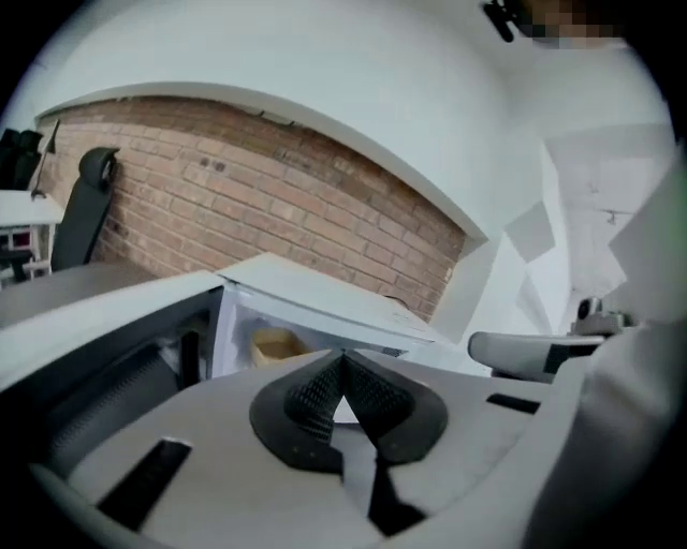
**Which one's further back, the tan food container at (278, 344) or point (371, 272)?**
point (371, 272)

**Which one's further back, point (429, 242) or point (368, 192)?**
point (429, 242)

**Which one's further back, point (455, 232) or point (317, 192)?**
point (455, 232)

